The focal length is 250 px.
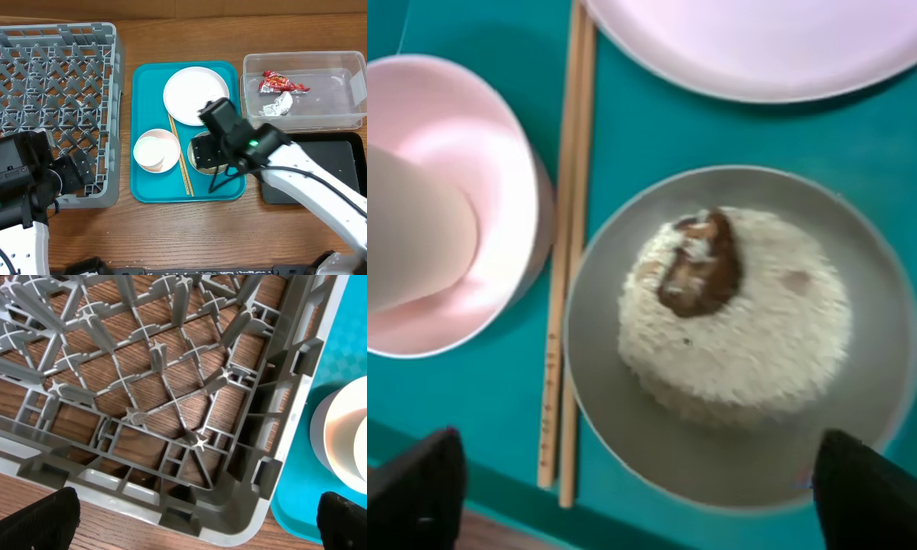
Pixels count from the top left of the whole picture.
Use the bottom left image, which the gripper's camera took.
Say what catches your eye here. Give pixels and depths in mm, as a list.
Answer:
- grey dish rack (145, 389): 268 mm

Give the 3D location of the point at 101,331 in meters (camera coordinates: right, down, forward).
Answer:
(-0.064, -0.063, 0.199)

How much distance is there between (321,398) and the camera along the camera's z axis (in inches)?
11.02

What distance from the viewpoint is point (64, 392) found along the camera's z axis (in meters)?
0.18

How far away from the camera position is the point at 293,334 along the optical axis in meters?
0.22

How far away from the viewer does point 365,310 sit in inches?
11.28

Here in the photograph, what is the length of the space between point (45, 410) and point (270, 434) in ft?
0.67

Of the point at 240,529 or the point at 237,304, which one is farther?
the point at 237,304

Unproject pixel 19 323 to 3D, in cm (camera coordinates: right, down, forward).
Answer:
(-15.4, -8.4, 24.5)

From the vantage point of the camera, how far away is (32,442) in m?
0.20

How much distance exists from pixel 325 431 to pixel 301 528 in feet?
0.39

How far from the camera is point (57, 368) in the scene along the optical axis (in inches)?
9.68

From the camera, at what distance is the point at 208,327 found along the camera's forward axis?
0.896 ft

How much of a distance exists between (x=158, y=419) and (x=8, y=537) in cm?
20.7

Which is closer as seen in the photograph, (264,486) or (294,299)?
(264,486)

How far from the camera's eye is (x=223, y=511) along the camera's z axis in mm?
206

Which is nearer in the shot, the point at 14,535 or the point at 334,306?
the point at 14,535

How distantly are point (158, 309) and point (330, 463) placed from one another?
0.772 feet
